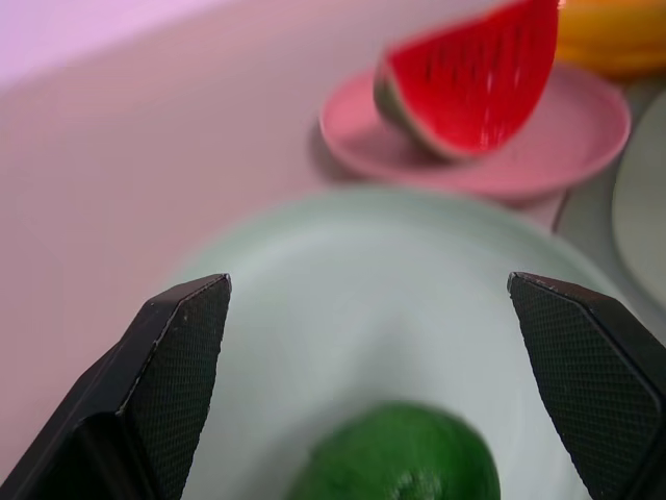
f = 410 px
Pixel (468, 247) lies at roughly 196 mm from the camera.
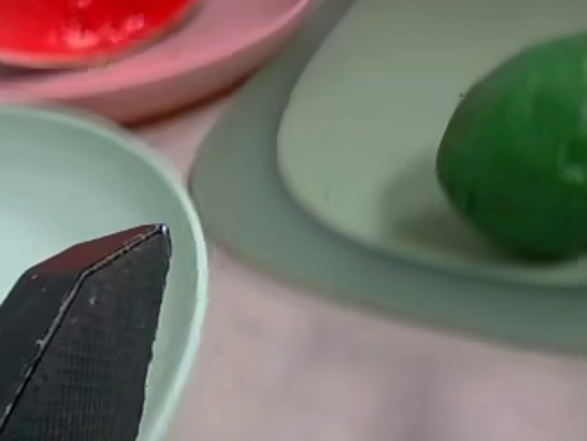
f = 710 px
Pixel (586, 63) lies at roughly 162 mm from the camera.
